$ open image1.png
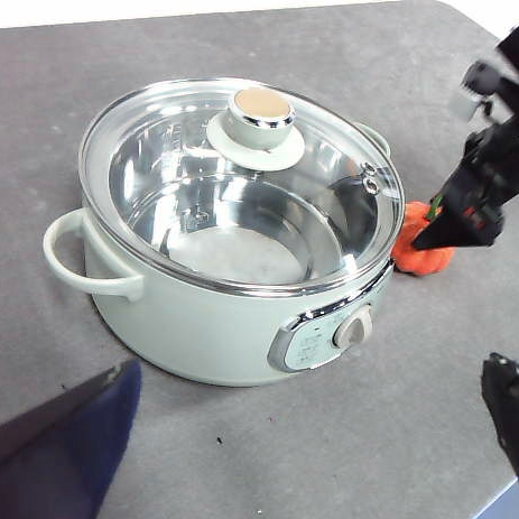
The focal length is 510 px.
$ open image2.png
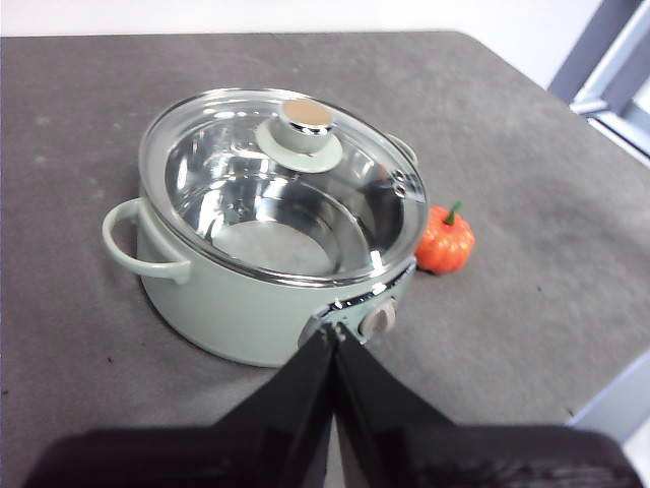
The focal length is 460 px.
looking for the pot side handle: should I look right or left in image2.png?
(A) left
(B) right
A

